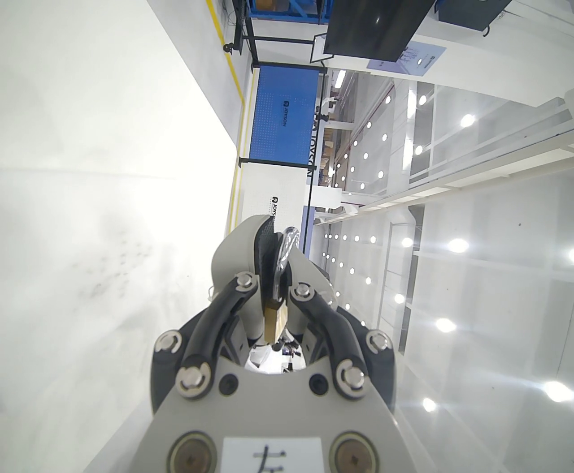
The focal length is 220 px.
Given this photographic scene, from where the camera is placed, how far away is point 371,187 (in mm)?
6987

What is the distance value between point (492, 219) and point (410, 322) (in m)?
3.108

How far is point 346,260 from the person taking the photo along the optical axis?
321.59 inches

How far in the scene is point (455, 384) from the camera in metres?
4.443

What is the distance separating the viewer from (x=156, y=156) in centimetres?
30.9

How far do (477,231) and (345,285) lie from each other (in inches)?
182.93

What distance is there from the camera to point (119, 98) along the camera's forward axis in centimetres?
22.3

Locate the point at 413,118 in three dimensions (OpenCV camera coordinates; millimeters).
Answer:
(3642, -3205, 5625)

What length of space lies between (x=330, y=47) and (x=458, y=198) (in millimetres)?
4521

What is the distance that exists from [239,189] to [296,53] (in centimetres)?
210.0

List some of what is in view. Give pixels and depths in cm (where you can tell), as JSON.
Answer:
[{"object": "blue panel", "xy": [282, 118], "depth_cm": 317.6}, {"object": "brass padlock", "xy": [274, 320]}, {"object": "silver shackle", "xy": [286, 251]}, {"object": "white table", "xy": [112, 215], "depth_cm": 24.6}]

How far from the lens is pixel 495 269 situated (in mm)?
3963

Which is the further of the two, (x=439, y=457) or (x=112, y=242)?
(x=439, y=457)

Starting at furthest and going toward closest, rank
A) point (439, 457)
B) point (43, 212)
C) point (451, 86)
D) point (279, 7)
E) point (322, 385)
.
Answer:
point (439, 457) > point (451, 86) > point (279, 7) > point (43, 212) > point (322, 385)

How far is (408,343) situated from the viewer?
5.577 m

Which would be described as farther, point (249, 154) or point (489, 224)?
point (489, 224)

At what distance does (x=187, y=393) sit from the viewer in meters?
0.055

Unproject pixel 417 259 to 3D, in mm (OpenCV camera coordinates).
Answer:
(3687, 613, 5640)
